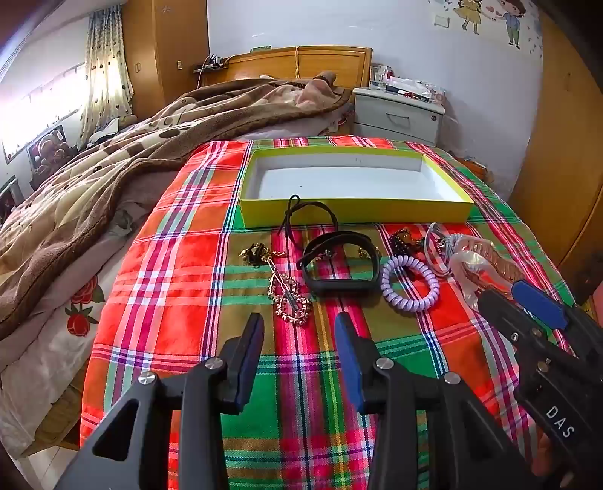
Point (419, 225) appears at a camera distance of 9.4 inches.
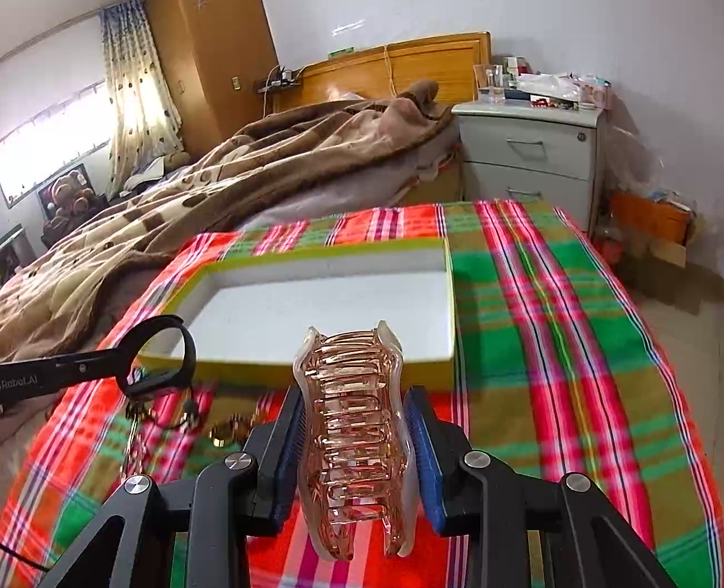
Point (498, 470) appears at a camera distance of 2.6 inches.
